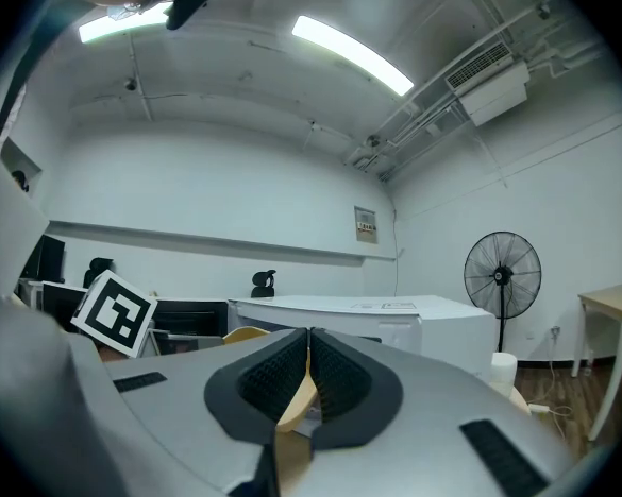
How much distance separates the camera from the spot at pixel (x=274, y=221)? 1.83 meters
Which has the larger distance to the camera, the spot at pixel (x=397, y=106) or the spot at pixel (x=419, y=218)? the spot at pixel (x=419, y=218)
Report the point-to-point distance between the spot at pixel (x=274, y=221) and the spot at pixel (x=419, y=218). 2.23 meters
